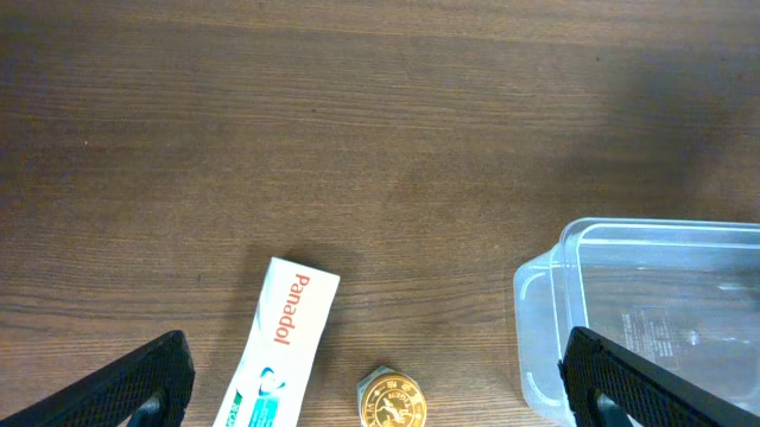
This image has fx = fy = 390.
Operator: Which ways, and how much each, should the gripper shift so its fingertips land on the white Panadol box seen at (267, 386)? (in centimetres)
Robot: 7.1 left / 13.2 down / 9.9 forward
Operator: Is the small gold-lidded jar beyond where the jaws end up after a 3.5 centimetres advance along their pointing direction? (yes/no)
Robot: Yes
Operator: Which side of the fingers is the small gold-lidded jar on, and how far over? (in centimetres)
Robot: 0.7 right
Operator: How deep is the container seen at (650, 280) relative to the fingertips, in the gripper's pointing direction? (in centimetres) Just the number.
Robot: 19.6
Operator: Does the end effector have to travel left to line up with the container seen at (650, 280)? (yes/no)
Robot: No
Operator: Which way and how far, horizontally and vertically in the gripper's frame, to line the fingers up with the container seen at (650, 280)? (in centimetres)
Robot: 22.8 right / 12.1 down
